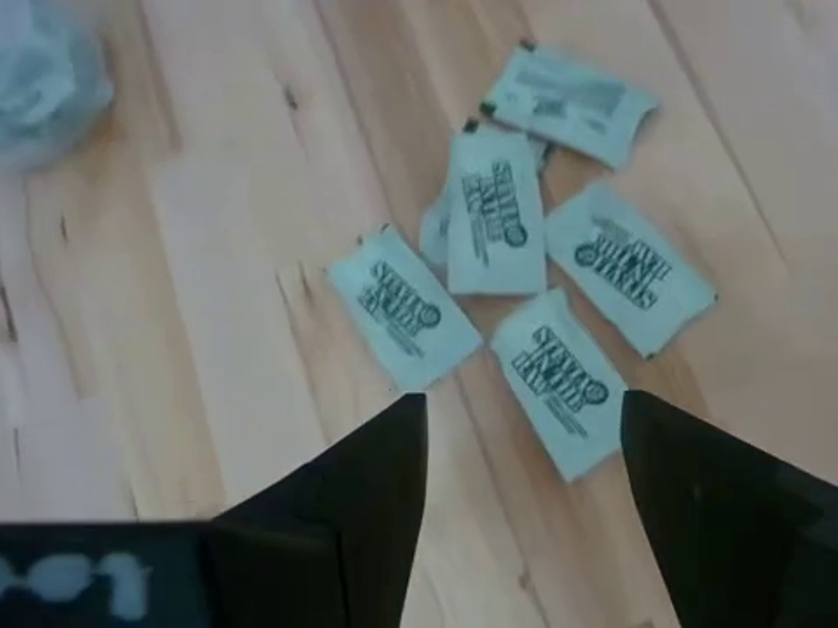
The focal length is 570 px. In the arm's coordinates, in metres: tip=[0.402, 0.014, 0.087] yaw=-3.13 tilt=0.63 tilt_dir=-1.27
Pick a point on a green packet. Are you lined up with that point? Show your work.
Green packet: at (563, 375)
Going straight down, the gripper lands at: (562, 438)
Gap right in the image ~ 0.001 m
Gap up in the image ~ 0.021 m
Image right, in the arm's axes = (cos(yaw), sin(yaw)) = (cos(-3.13), sin(-3.13)) = (-1.000, -0.012)
Image up, in the arm's axes = (-sin(yaw), cos(yaw)) = (0.012, -1.000)
Move = gap right * image right + gap up * image up = 0.001 * (-1.000, -0.012) + 0.021 * (0.012, -1.000) = (-0.001, -0.021) m
Goal = tip + move = (0.402, 0.014) + (-0.001, -0.021) = (0.401, -0.007) m
Distance to move = sqrt((-0.001)**2 + (-0.021)**2) = 0.021 m
Lined up (within 0.02 m)? 0.021 >= 0.02, so no
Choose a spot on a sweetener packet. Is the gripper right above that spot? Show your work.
Sweetener packet: at (496, 210)
Going straight down, the gripper lands at: (562, 438)
Gap right in the image ~ -0.019 m
Gap up in the image ~ 0.081 m
Image right, in the arm's axes = (cos(yaw), sin(yaw)) = (cos(-3.13), sin(-3.13)) = (-1.000, -0.012)
Image up, in the arm's axes = (-sin(yaw), cos(yaw)) = (0.012, -1.000)
Move = gap right * image right + gap up * image up = -0.019 * (-1.000, -0.012) + 0.081 * (0.012, -1.000) = (0.020, -0.081) m
Goal = tip + move = (0.402, 0.014) + (0.020, -0.081) = (0.422, -0.067) m
Distance to move = sqrt(0.020**2 + (-0.081)**2) = 0.083 m
Lined up (within 0.02 m)? 0.083 >= 0.02, so no
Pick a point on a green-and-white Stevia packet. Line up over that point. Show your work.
Green-and-white Stevia packet: at (611, 252)
Going straight down, the gripper lands at: (562, 438)
Gap right in the image ~ 0.021 m
Gap up in the image ~ 0.064 m
Image right, in the arm's axes = (cos(yaw), sin(yaw)) = (cos(-3.13), sin(-3.13)) = (-1.000, -0.012)
Image up, in the arm's axes = (-sin(yaw), cos(yaw)) = (0.012, -1.000)
Move = gap right * image right + gap up * image up = 0.021 * (-1.000, -0.012) + 0.064 * (0.012, -1.000) = (-0.020, -0.064) m
Goal = tip + move = (0.402, 0.014) + (-0.020, -0.064) = (0.382, -0.050) m
Distance to move = sqrt((-0.020)**2 + (-0.064)**2) = 0.067 m
Lined up before the move (within 0.02 m)? 0.067 >= 0.02, so no
